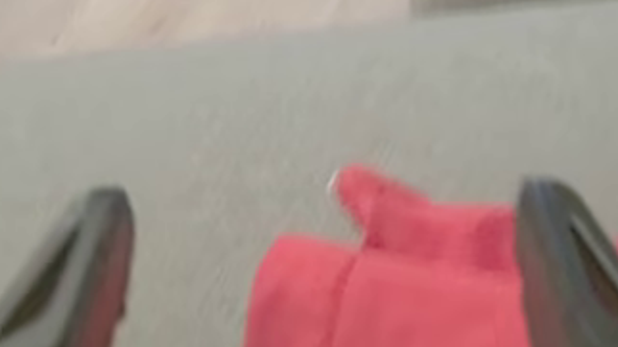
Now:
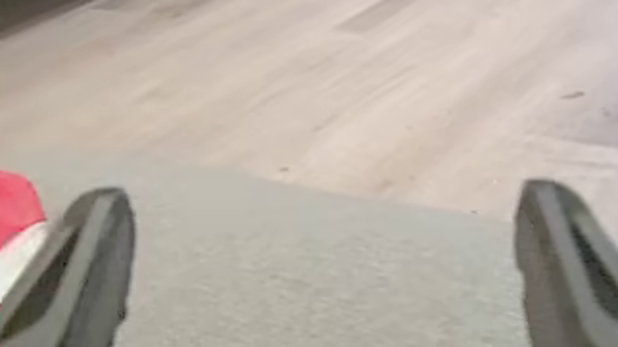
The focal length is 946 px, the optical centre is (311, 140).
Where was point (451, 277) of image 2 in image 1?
[76, 121]
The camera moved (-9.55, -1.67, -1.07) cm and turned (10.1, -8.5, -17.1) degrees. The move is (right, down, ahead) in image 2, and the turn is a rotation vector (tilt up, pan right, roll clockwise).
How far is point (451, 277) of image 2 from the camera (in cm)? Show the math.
In image 1: (76, 121)
Lens distortion: small
Without the rotation = (76, 121) rotated by (-10.1, 8.5, 17.1) degrees = (209, 238)
Shift in x = 209 - 451 = -242 px
Pixels from centre = 209 - 311 = -102 px
Depth = (focal length · move right - pixels from centre · move ahead) / shift = (946 · (-9.55) - (-102) · (-1.07)) / (-242) = (-9034.3 - 109.14) / (-242) = -9143.44 / (-242) = 37.8 cm
